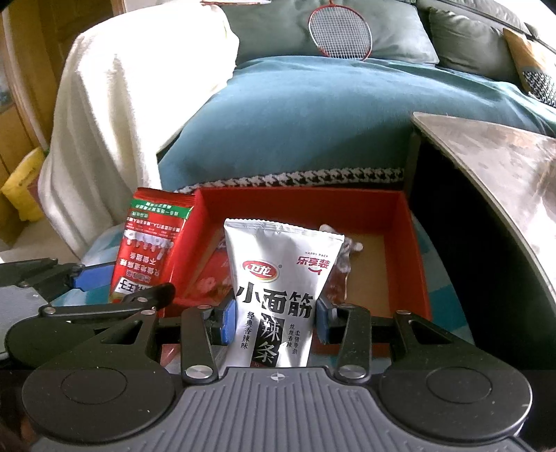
[request] Tell me how much more distant point column 106, row 232 is than point column 185, row 262. In centimeters, please.
[reply] About 10.1cm
[request] How much distance separates the camera from the red box at column 414, row 264? In centimeters, please.
[reply] About 22.9cm
[request] distance camera point column 432, row 56
In centimeters, please.
[reply] About 66.2cm
[request] From the camera's point of view, how much farther is point column 313, row 83 than point column 440, row 302? In centimeters, please.
[reply] About 13.3cm
[request] How much more distant from the viewpoint is point column 213, row 232 than point column 252, row 318? In centimeters, please.
[reply] About 25.8cm
